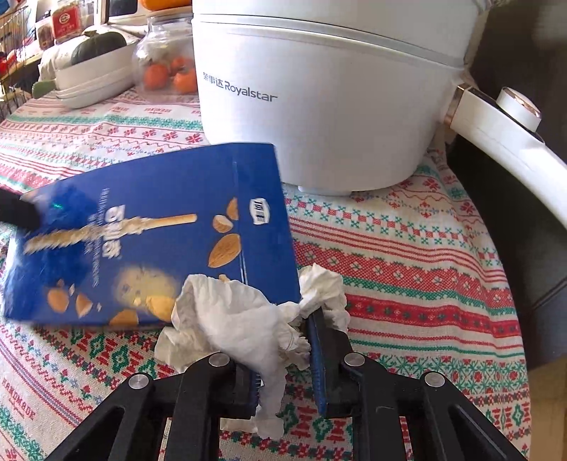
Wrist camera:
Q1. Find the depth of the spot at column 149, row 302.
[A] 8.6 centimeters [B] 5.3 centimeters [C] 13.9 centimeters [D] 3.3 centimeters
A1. [A]

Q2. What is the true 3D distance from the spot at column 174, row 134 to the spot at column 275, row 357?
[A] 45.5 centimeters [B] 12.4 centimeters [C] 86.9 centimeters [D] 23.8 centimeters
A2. [D]

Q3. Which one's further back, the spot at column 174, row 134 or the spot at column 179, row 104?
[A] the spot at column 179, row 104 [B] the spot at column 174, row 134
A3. [A]

